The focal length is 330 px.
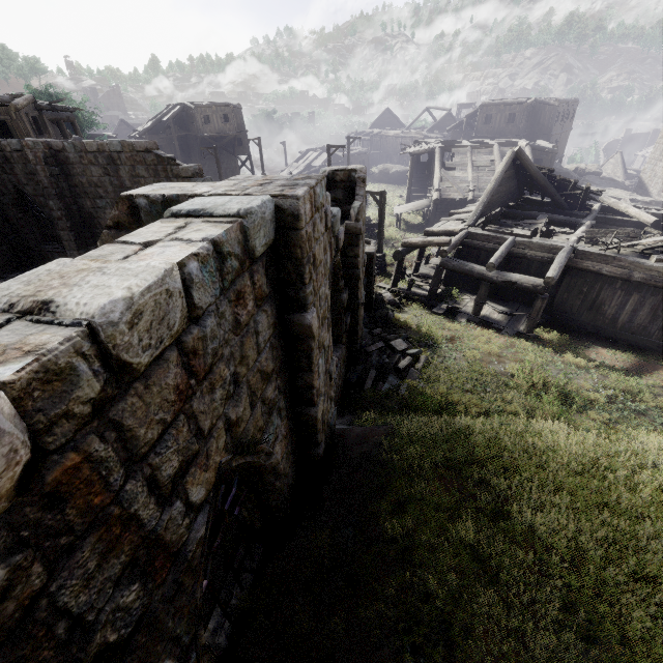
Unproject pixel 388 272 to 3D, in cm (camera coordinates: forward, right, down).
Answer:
(2064, 358, -364)

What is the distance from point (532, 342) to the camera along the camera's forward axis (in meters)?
13.7

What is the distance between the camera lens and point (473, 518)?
13.6ft

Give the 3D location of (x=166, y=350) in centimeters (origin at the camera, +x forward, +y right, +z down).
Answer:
(207, -103, 12)

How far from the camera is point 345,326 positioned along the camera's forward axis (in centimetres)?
970

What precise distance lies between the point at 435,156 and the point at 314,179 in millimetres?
29104

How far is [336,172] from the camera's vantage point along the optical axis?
9.07 meters

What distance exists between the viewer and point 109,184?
591 inches

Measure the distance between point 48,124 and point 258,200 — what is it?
27413mm

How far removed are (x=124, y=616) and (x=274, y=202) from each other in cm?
333

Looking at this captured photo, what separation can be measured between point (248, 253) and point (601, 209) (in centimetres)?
2439

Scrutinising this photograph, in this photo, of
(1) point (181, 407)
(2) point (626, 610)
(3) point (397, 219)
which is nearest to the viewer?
(1) point (181, 407)

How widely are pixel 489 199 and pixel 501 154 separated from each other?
14.0 m

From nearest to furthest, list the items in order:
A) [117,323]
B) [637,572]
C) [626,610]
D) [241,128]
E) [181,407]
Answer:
1. [117,323]
2. [181,407]
3. [626,610]
4. [637,572]
5. [241,128]

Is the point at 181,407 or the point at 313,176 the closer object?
the point at 181,407

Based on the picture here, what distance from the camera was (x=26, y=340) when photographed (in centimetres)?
142

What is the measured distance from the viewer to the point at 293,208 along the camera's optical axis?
3.42 metres

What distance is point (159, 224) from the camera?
283cm

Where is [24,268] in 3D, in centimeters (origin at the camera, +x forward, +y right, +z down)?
(1819, -1685, -344)

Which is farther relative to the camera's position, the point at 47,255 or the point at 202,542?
the point at 47,255

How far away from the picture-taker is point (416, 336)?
555 inches

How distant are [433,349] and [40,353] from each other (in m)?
12.7

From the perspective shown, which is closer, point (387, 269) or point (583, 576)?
point (583, 576)
